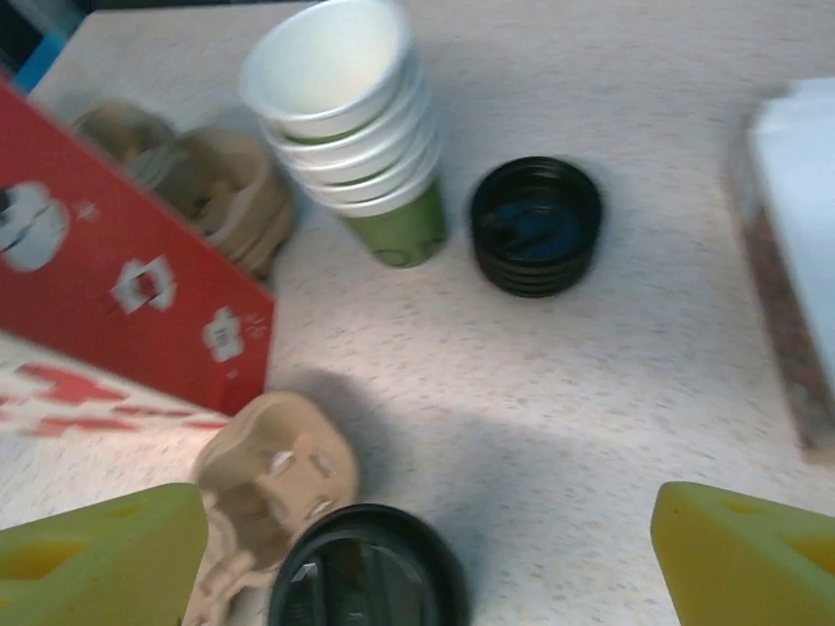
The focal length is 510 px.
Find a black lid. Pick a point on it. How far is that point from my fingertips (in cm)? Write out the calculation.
Where the fingertips would meet: at (427, 507), depth ≈ 9.3 cm
Black lid: at (369, 566), depth ≈ 20.8 cm
Ahead = object depth − fingertip depth = 20.8 − 9.3 = 11.5 cm
Right of the fingertips ≈ -2.2 cm
Down from the fingertips ≈ 6.7 cm
Straight-line distance = √(ahead² + right² + down²) = √(11.5² + (-2.2)² + 6.7²) = 13.5 cm
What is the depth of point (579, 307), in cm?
35.7
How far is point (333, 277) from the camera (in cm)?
42.1
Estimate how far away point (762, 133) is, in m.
0.315
